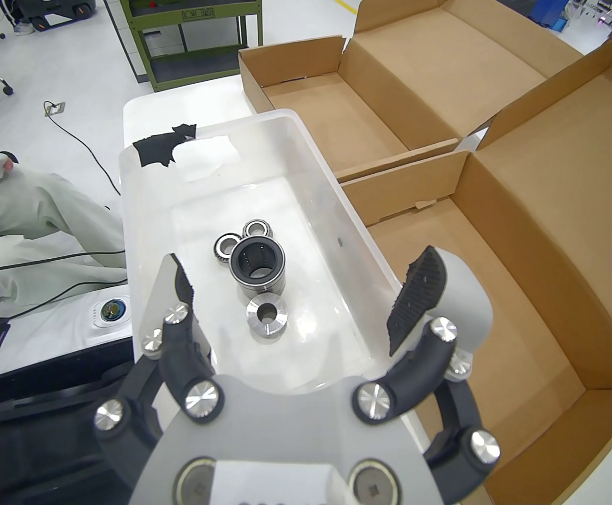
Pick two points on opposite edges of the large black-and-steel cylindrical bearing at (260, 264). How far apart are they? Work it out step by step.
True size ≈ 5.2 cm
Opposite edges: (228, 264), (285, 264)
Apparent size = 285 - 228 = 57 px
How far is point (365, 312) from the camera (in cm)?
23.2
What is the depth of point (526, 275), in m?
0.255
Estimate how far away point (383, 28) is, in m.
0.407
